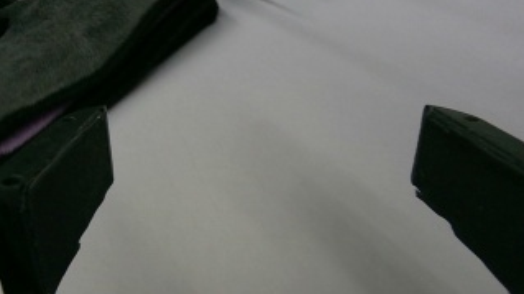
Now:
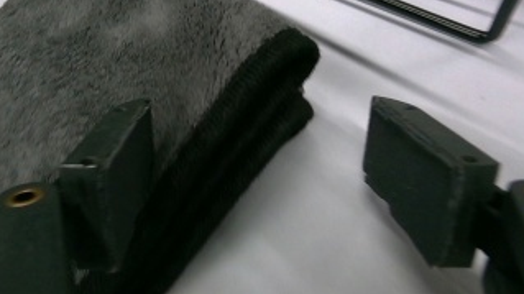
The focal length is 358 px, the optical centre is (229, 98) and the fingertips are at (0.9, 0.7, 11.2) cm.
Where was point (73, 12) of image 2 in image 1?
out of view
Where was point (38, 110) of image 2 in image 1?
[86, 5]
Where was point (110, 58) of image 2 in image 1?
out of view
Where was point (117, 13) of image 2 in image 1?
out of view
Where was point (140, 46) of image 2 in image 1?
out of view
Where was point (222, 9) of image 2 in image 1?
out of view
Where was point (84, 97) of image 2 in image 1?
[110, 0]
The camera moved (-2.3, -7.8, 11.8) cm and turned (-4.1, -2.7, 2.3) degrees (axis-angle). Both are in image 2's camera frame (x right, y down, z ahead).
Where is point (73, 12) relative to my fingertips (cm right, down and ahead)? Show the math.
Same point in image 1: out of view, so can't triangulate
Depth by eye ~ 15.9 cm
Right of the camera = (x - centre x) * depth / focal length = (73 - 229) * 15.9 / 358 = -6.9 cm
Down from the camera = (y - centre y) * depth / focal length = (12 - 98) * 15.9 / 358 = -3.8 cm
From the fingertips = (right, down, depth) - fingertips = (-6.9, -3.8, 15.9) - (0.9, 0.7, 11.2) = (-7.8, -4.5, 4.7) cm
If I closed now, would that point be between the fingertips? no
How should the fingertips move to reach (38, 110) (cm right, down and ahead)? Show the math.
Same point in image 1: (86, 5)
Lens distortion: small
Corrected for the turn = (86, 5) rotated by (4.1, 2.7, -2.3) degrees = (98, -15)
Parallax in y = -15 - 110 = -125 px
Pixels from centre = -15 - 98 = -113 px
Depth = (focal length * move down - pixels from centre * move ahead) / parallax = (358 * (-7.8) - (-113) * 11.8) / (-125) = (-2792.4 - (-1333.4)) / (-125) = -1459 / (-125) = 11.7 cm
Right of the camera = (x - centre x) * depth / focal length = (38 - 229) * 11.7 / 358 = -6.2 cm
Down from the camera = (y - centre y) * depth / focal length = (110 - 98) * 11.7 / 358 = 0.4 cm
From the fingertips = (right, down, depth) - fingertips = (-6.2, 0.4, 11.7) - (0.9, 0.7, 11.2) = (-7.1, -0.3, 0.5) cm
If I closed now, would that point be between the fingertips? no
